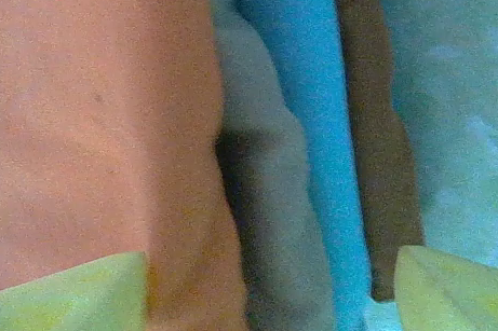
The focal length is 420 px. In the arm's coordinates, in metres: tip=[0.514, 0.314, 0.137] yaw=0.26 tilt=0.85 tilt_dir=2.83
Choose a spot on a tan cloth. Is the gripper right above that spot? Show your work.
Tan cloth: pixel (381, 142)
Where the gripper would land: (464, 184)
Offset right in the image ≈ -0.013 m
Offset up in the image ≈ 0.021 m
Image right, in the arm's axes = (cos(yaw), sin(yaw)) = (cos(0.26), sin(0.26)) = (0.966, 0.257)
Image up, in the arm's axes = (-sin(yaw), cos(yaw)) = (-0.257, 0.966)
Move = offset right × image right + offset up × image up = -0.013 × (0.966, 0.257) + 0.021 × (-0.257, 0.966) = (-0.018, 0.017) m
New position = tip + move = (0.514, 0.314) + (-0.018, 0.017) = (0.496, 0.331) m
Distance to move = √((-0.018)² + 0.017²) = 0.025 m
Lined up (within 0.02 m)? 0.025 ≥ 0.02, so no
